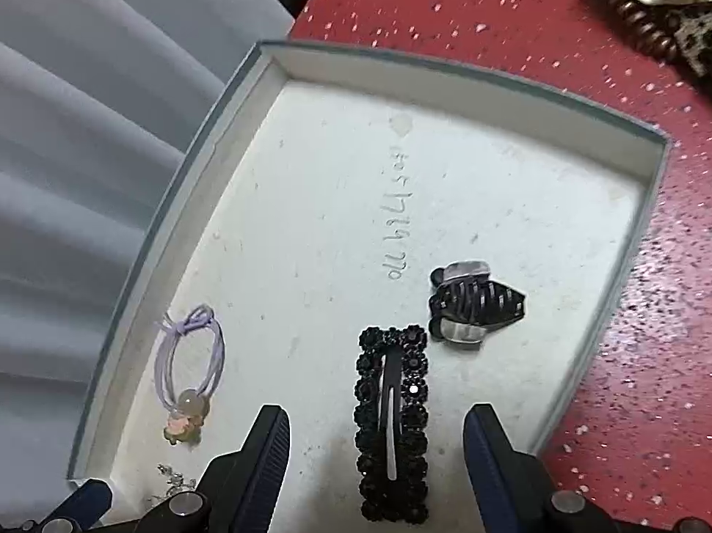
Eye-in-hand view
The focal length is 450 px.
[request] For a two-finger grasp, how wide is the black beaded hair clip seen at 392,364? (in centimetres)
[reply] roughly 2.8 cm
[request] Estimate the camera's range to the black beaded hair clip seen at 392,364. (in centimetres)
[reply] Estimated at 17.6 cm.
